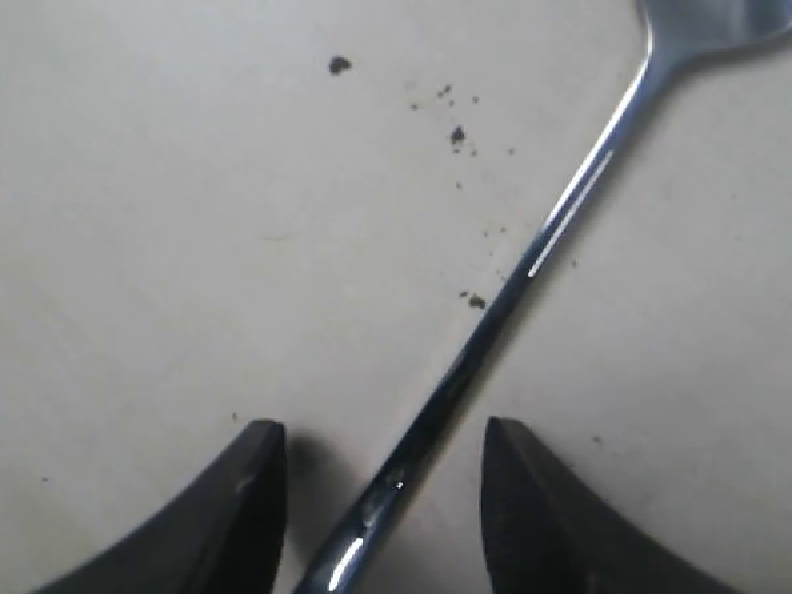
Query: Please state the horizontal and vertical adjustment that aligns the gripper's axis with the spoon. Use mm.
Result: 48 to the right, 74 up
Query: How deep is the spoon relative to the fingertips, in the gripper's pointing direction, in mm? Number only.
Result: 12
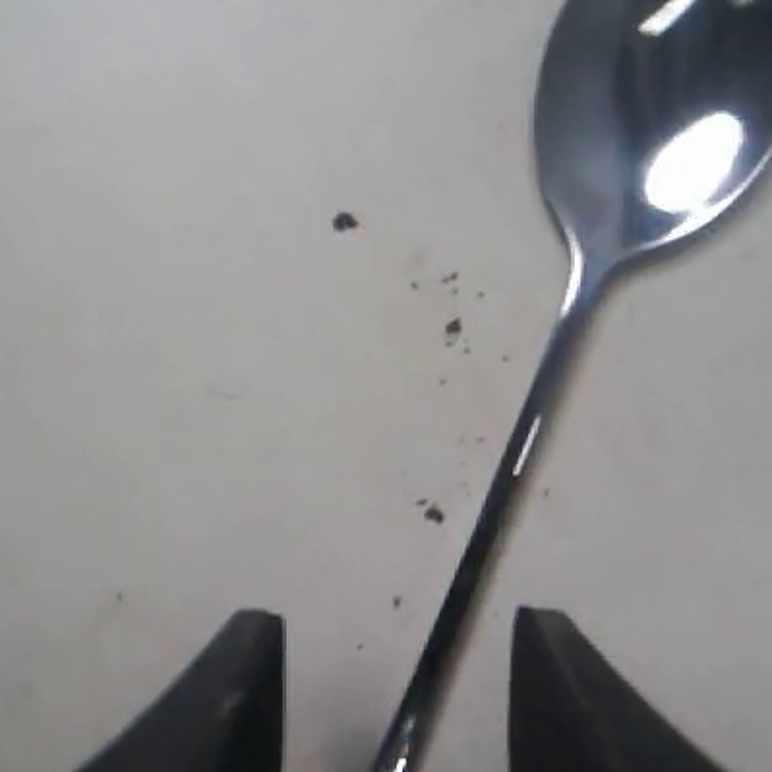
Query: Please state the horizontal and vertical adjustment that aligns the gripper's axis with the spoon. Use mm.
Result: 42 to the right, 67 up
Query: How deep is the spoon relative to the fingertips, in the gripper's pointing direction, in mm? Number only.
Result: 57
